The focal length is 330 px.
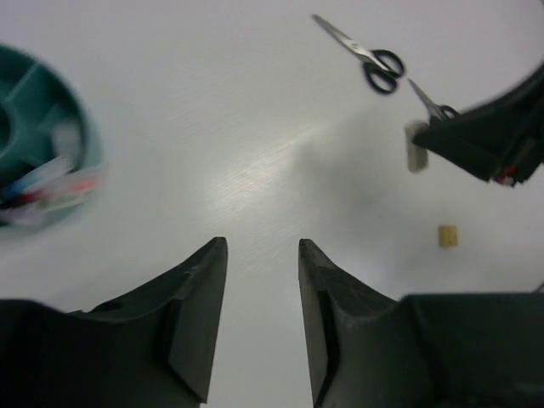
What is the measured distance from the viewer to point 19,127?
0.791 feet

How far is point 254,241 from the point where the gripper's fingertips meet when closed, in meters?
0.263

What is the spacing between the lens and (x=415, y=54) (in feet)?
1.648

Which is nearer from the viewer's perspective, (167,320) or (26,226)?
(167,320)

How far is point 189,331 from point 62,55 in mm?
392

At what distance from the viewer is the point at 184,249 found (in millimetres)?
385

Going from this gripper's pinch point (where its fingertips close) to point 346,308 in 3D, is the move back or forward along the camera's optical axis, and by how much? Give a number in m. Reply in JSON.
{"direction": "back", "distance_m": 0.079}

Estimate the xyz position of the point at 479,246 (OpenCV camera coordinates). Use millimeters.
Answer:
(326, 60, 522)

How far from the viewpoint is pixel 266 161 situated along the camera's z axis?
0.421m

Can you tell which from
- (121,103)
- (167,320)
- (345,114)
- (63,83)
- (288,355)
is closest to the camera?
(167,320)

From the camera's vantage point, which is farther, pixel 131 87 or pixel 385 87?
pixel 385 87

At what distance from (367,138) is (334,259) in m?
0.176

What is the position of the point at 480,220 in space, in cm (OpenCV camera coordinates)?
(32.9, 1.9, 52.5)

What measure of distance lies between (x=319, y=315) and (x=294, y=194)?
35.0 cm

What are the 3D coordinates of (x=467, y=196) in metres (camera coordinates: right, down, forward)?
(0.304, -0.018, 0.519)

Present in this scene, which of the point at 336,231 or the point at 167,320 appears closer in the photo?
the point at 167,320

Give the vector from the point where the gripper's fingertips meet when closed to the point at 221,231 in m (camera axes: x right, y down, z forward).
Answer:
(-0.058, 0.011, 0.250)

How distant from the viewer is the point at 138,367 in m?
0.060

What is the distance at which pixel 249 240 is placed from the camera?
409 mm

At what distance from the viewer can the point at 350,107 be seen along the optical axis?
463mm

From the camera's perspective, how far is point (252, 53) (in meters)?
0.423

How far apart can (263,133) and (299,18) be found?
170 mm

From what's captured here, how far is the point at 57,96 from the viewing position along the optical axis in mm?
305

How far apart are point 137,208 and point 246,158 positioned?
14.1 centimetres

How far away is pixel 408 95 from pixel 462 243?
24.2 centimetres

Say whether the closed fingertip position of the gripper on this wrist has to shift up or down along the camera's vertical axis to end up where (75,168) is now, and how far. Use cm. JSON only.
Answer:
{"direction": "up", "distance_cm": 5.1}

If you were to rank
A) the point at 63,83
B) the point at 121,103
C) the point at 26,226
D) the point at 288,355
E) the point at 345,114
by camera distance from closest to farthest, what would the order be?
the point at 63,83, the point at 26,226, the point at 121,103, the point at 288,355, the point at 345,114
